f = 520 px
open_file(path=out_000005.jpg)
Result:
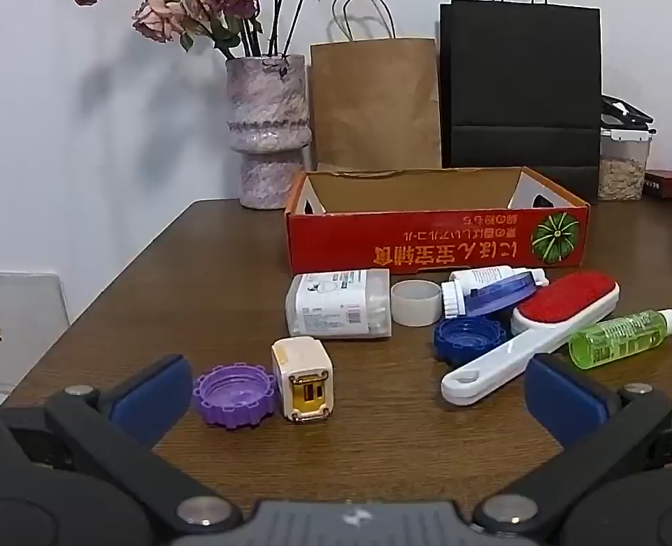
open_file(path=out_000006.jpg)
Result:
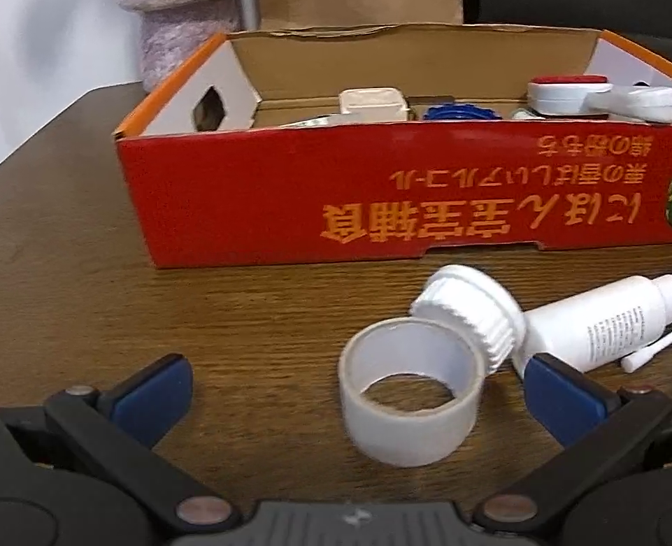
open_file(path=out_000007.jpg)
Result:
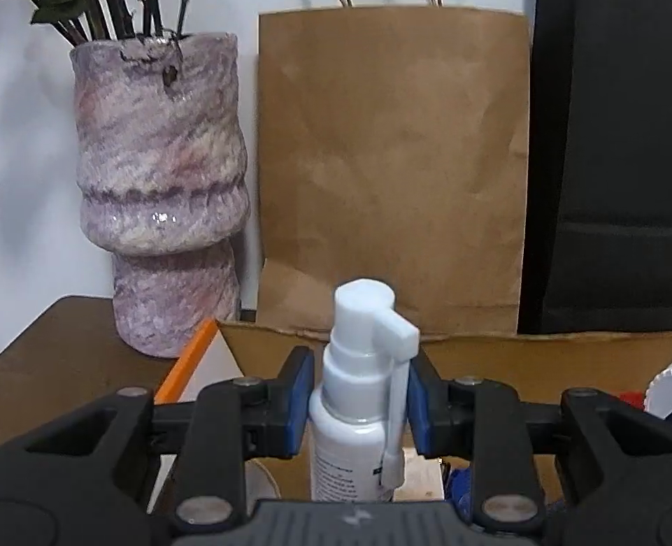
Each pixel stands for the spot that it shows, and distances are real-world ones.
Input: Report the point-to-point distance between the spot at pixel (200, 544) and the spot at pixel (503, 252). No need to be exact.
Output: 342 mm
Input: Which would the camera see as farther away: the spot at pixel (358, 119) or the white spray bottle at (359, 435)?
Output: the spot at pixel (358, 119)
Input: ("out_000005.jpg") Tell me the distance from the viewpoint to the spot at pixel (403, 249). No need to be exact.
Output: 533 mm
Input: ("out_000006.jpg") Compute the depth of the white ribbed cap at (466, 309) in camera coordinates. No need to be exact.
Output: 164 mm
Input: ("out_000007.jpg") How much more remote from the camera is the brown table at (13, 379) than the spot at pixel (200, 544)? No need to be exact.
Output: 296 mm
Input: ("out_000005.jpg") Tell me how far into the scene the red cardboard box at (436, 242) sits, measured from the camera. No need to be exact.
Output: 530 mm
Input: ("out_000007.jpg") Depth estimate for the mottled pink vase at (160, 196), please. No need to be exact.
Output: 328 mm
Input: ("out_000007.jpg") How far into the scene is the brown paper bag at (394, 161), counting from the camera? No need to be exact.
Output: 359 mm
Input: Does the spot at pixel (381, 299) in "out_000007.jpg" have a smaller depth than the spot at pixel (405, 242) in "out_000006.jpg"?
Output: yes
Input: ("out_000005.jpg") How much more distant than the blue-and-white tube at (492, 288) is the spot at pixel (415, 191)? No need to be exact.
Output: 303 mm
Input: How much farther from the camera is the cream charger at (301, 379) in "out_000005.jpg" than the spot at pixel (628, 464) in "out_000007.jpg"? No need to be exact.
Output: 249 mm
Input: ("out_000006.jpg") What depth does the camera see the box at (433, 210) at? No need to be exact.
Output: 223 mm
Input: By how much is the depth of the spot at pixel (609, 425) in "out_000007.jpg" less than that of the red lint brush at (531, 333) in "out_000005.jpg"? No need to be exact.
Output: 285 mm
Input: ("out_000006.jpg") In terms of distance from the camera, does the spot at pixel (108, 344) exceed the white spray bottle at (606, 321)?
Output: yes
